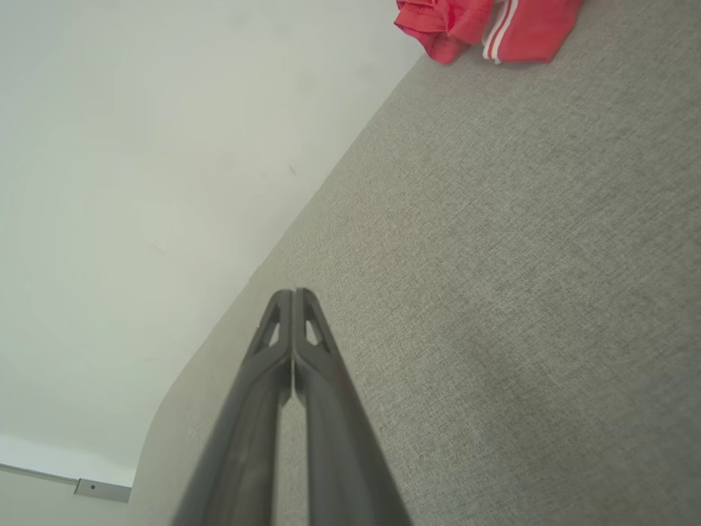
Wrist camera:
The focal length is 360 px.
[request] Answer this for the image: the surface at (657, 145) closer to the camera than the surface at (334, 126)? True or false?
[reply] True.
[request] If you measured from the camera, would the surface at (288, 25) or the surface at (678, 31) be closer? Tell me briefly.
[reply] the surface at (678, 31)
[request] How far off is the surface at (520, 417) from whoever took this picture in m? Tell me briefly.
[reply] Approximately 0.150 m.
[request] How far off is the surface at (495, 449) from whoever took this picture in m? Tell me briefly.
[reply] About 0.150 m from the camera.
